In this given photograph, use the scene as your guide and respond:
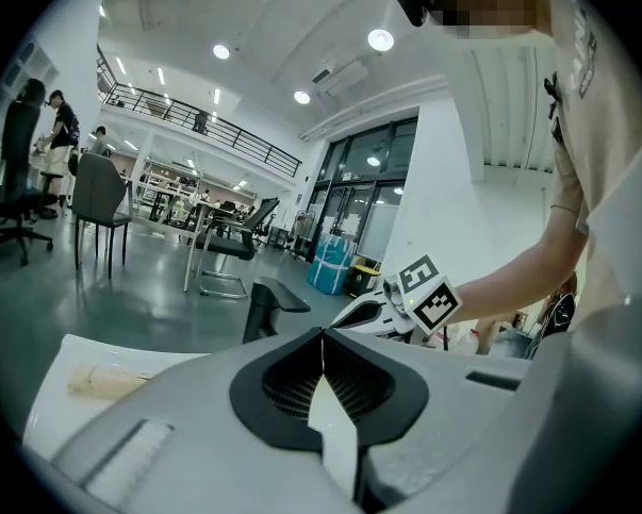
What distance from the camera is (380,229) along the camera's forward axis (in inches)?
132.47

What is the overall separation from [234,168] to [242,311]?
5.694 metres

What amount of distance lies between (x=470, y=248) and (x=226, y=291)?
10.108 ft

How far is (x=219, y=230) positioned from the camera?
11.121ft

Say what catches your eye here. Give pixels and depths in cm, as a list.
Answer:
- tap (266, 307): 18.5 cm

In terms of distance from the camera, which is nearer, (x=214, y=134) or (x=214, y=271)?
(x=214, y=271)

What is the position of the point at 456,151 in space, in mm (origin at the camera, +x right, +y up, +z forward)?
(2321, 1800, 1935)

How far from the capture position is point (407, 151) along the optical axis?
3.111m

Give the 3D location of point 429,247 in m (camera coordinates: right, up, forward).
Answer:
(1.696, 0.140, 2.222)

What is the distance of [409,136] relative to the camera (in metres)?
3.090

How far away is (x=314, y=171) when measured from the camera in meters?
5.274

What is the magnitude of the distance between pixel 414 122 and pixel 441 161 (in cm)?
196.3

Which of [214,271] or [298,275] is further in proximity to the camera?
[298,275]

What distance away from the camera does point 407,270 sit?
0.220m

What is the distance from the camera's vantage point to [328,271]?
2.482 m

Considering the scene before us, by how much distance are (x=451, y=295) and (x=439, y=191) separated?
9.582ft

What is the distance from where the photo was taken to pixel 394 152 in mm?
3370
